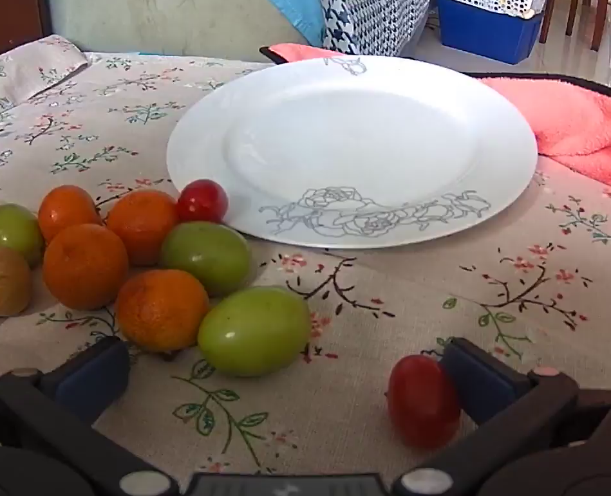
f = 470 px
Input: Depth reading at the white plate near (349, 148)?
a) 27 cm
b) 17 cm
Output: a
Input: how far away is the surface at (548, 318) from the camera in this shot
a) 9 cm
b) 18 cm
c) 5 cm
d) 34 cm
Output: b
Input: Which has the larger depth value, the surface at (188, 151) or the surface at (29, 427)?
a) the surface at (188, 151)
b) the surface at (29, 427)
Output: a
